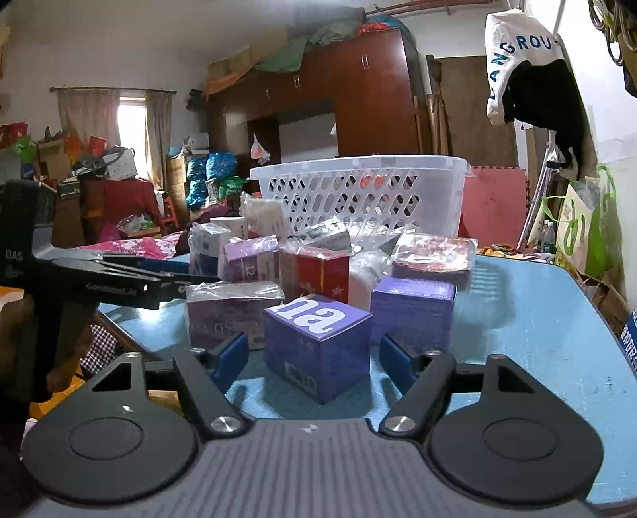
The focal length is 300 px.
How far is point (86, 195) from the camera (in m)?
2.302
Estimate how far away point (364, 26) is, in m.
2.093
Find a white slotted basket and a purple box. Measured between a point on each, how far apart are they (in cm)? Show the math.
White slotted basket: at (381, 193), depth ≈ 28.9 cm
Purple box: at (317, 338), depth ≈ 12.9 cm
Offset in the image plane ≈ 12.5 cm
Depth offset = 28.9 − 12.9 = 16.0 cm
Straight-line distance = √(offset in the image plane² + depth offset²) = √(12.5² + 16.0²) = 20.3 cm
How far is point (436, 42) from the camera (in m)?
2.210
